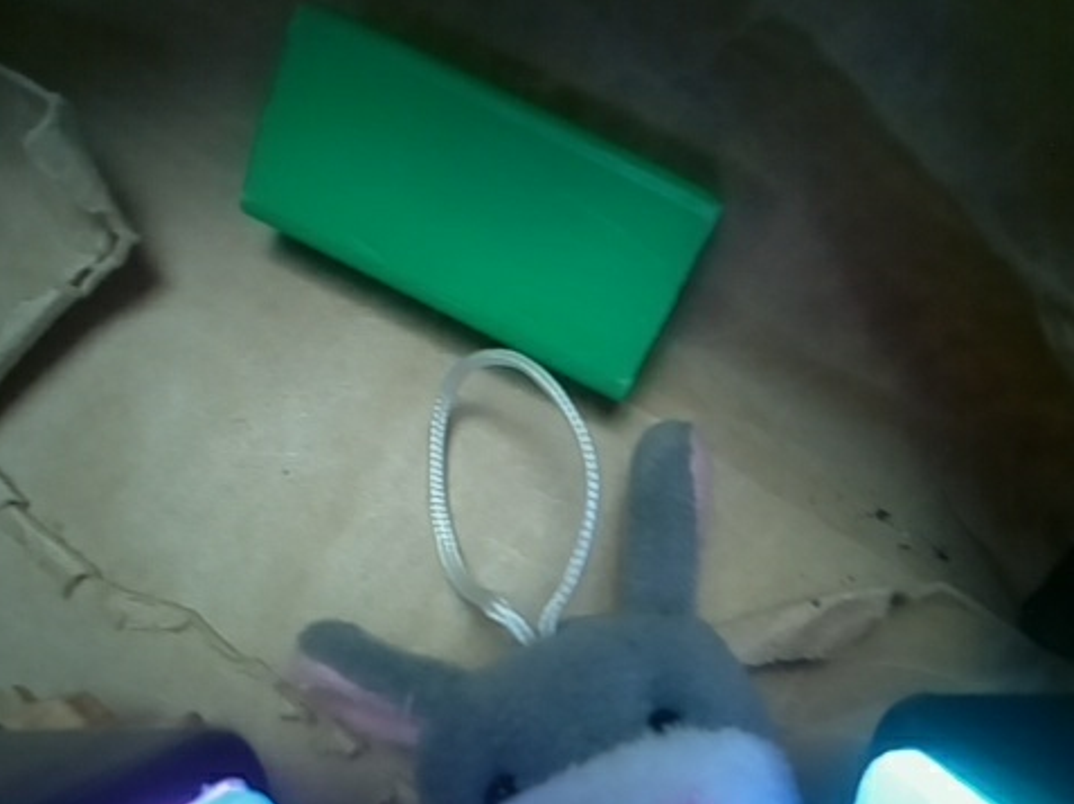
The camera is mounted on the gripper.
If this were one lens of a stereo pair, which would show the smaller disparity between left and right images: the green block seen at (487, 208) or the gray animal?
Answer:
The green block.
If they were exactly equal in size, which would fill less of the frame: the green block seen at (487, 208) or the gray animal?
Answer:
The green block.
